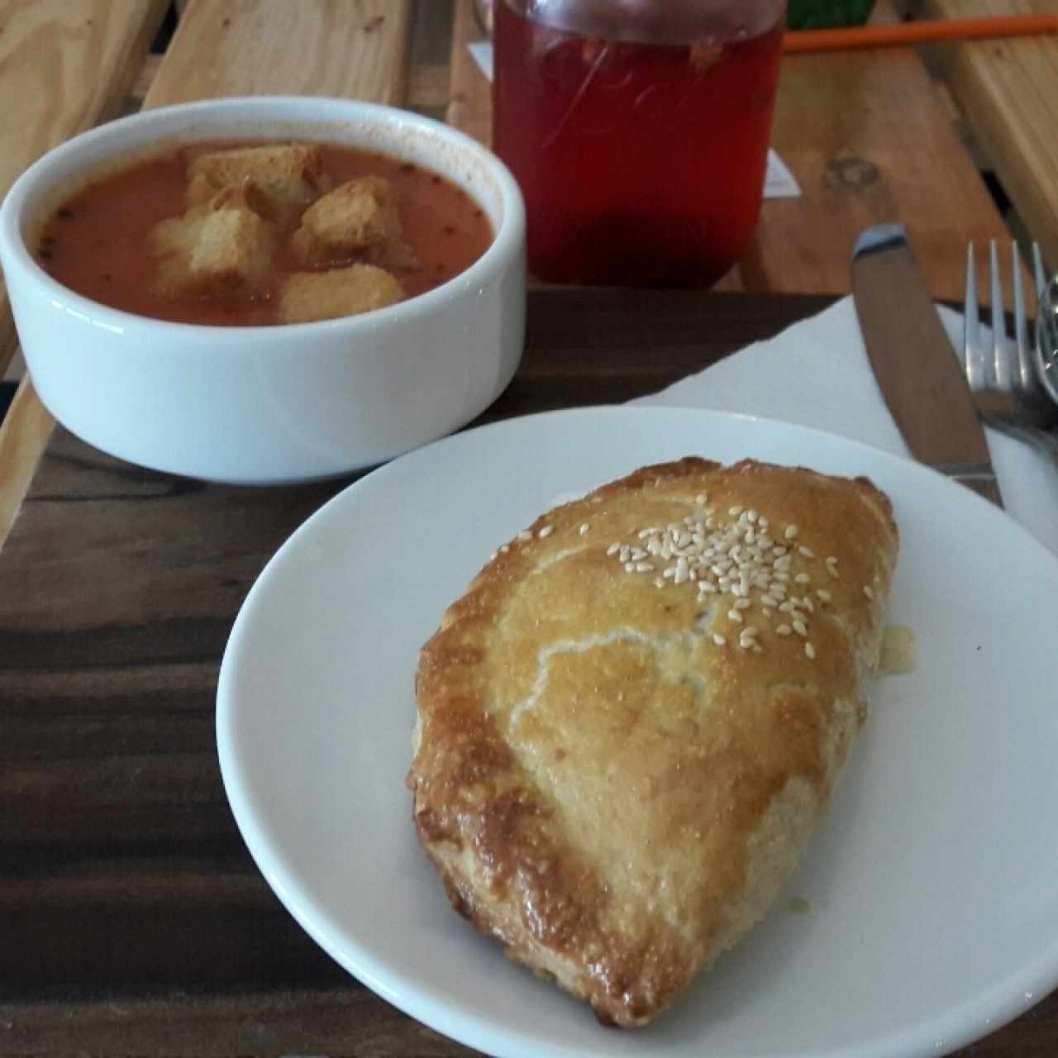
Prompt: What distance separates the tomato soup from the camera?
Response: 45.0 cm

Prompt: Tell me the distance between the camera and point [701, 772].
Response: 33.4 cm

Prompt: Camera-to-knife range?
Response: 46.4 cm

